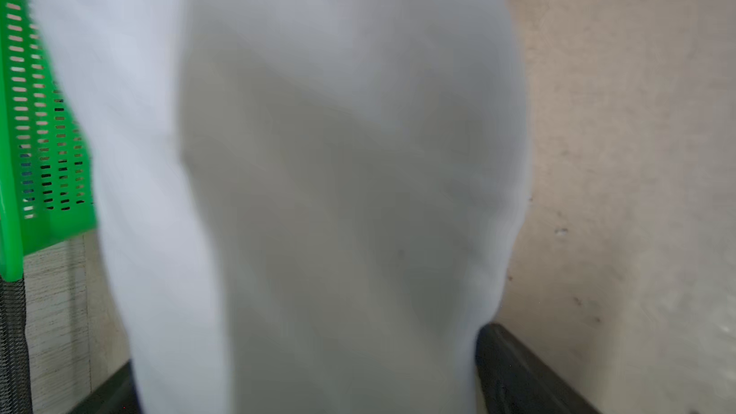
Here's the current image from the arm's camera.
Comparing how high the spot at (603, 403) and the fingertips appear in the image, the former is lower.
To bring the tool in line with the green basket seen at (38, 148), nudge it left.
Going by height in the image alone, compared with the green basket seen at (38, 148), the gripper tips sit lower.
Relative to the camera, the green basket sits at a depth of 25.2 cm.
